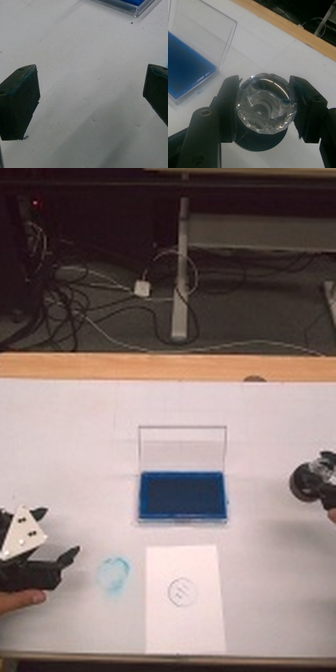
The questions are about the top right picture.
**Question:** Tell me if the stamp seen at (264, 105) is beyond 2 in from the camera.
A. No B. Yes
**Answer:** B. Yes

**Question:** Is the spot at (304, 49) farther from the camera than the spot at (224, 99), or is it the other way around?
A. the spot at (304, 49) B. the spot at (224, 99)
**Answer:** A. the spot at (304, 49)

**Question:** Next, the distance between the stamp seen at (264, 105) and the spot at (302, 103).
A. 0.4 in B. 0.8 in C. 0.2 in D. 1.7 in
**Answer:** B. 0.8 in

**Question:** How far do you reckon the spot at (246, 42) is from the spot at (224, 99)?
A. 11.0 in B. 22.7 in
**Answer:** A. 11.0 in

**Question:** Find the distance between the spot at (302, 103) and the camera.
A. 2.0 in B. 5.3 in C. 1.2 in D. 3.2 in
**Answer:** D. 3.2 in

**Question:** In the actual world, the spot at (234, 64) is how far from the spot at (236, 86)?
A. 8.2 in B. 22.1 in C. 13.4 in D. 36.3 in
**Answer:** A. 8.2 in

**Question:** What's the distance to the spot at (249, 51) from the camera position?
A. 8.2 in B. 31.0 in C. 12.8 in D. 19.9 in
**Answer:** C. 12.8 in

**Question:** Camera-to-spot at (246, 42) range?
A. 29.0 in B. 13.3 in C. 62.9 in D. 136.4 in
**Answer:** B. 13.3 in

